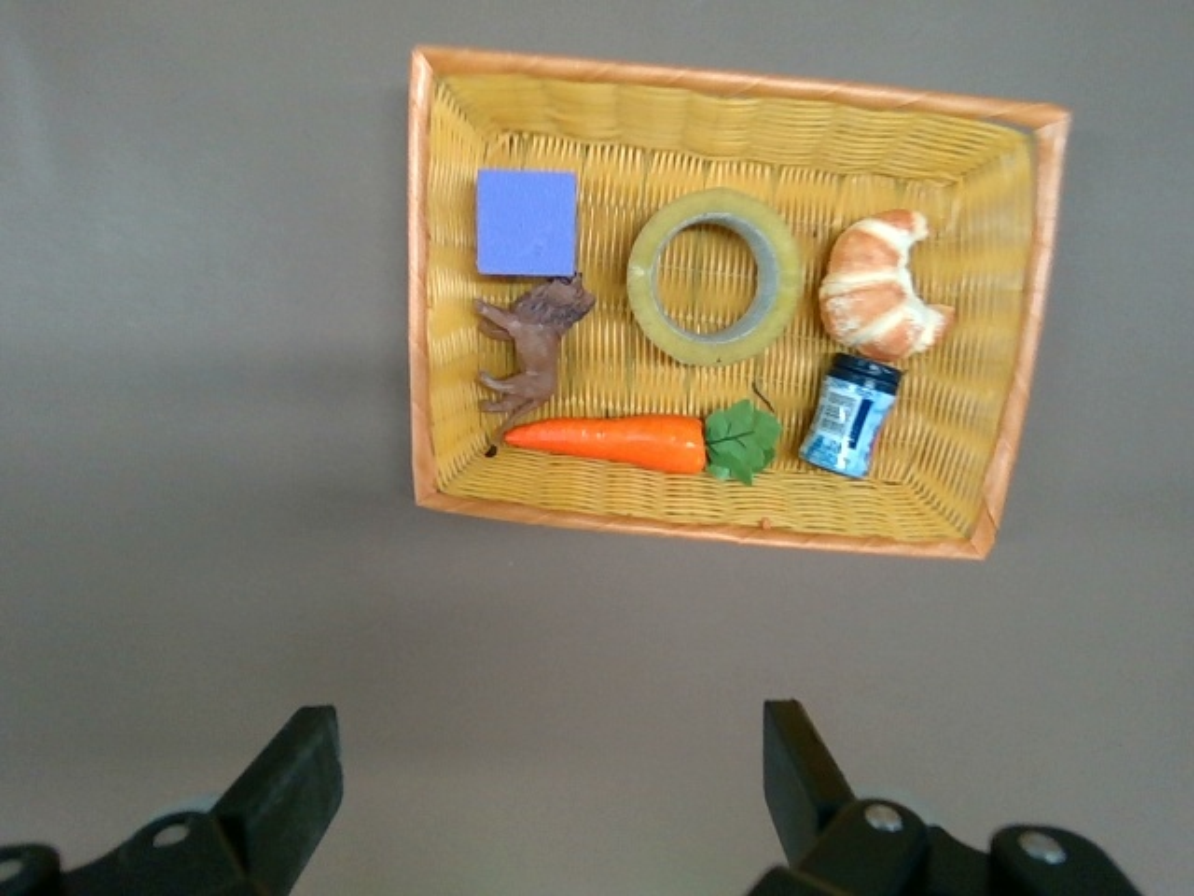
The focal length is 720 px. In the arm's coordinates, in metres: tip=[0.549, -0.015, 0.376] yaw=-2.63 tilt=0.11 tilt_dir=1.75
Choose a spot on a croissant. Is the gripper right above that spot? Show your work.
Croissant: pixel (872, 308)
Going straight down, the gripper lands at: (597, 429)
Offset right in the picture ≈ 0.178 m
Offset up in the picture ≈ 0.082 m
Picture right, in the arm's axes = (cos(yaw), sin(yaw)) = (cos(-2.63), sin(-2.63)) = (-0.872, -0.490)
Picture up, in the arm's axes = (-sin(yaw), cos(yaw)) = (0.490, -0.872)
Move = offset right × picture right + offset up × picture up = 0.178 × (-0.872, -0.490) + 0.082 × (0.490, -0.872) = (-0.115, -0.159) m
Goal = tip + move = (0.549, -0.015) + (-0.115, -0.159) = (0.434, -0.174) m
Length of the move = √((-0.115)² + (-0.159)²) = 0.196 m
Lined up (within 0.02 m)? 0.196 ≥ 0.02, so no
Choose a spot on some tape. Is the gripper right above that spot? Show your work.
Tape: pixel (732, 210)
Going straight down, the gripper lands at: (597, 429)
Offset right in the picture ≈ 0.086 m
Offset up in the picture ≈ 0.143 m
Picture right, in the arm's axes = (cos(yaw), sin(yaw)) = (cos(-2.63), sin(-2.63)) = (-0.872, -0.490)
Picture up, in the arm's axes = (-sin(yaw), cos(yaw)) = (0.490, -0.872)
Move = offset right × picture right + offset up × picture up = 0.086 × (-0.872, -0.490) + 0.143 × (0.490, -0.872) = (-0.005, -0.167) m
Goal = tip + move = (0.549, -0.015) + (-0.005, -0.167) = (0.544, -0.182) m
Length of the move = √((-0.005)² + (-0.167)²) = 0.167 m
Lined up (within 0.02 m)? 0.167 ≥ 0.02, so no
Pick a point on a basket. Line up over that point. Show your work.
Basket: pixel (831, 154)
Going straight down, the gripper lands at: (597, 429)
Offset right in the picture ≈ 0.153 m
Offset up in the picture ≈ 0.181 m
Picture right, in the arm's axes = (cos(yaw), sin(yaw)) = (cos(-2.63), sin(-2.63)) = (-0.872, -0.490)
Picture up, in the arm's axes = (-sin(yaw), cos(yaw)) = (0.490, -0.872)
Move = offset right × picture right + offset up × picture up = 0.153 × (-0.872, -0.490) + 0.181 × (0.490, -0.872) = (-0.045, -0.233) m
Goal = tip + move = (0.549, -0.015) + (-0.045, -0.233) = (0.504, -0.248) m
Length of the move = √((-0.045)² + (-0.233)²) = 0.237 m
Lined up to begin with (within 0.02 m)? 0.237 ≥ 0.02, so no
